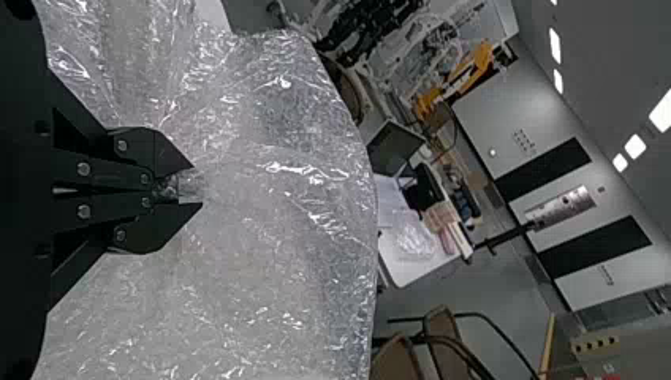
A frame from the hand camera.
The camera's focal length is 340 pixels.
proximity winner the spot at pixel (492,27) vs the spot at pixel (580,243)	the spot at pixel (492,27)
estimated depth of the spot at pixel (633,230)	8.12 m
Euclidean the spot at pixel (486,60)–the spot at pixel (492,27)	1.59 m
